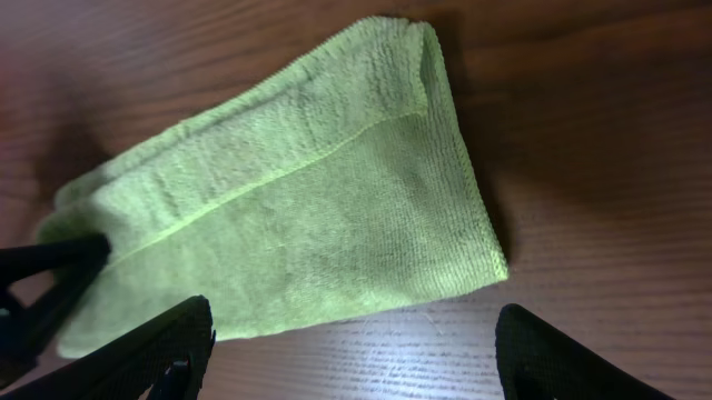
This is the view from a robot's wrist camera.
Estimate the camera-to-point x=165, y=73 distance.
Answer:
~23.6 cm
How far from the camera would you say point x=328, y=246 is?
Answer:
~18.3 cm
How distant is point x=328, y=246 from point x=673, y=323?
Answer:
~14.3 cm
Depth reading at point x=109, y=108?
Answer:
~25.9 cm
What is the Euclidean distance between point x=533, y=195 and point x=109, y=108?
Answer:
~28.1 cm
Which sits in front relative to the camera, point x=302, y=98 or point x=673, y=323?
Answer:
point x=673, y=323
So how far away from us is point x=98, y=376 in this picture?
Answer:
~5.6 cm
